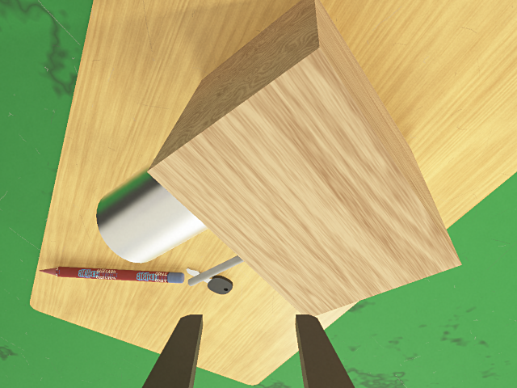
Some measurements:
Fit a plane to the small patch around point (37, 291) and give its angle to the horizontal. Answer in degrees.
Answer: 0°.
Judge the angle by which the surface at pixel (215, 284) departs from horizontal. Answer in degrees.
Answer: 0°.
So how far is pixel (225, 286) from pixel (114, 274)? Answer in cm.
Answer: 9.5 centimetres.
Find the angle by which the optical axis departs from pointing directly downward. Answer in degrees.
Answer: 38°.
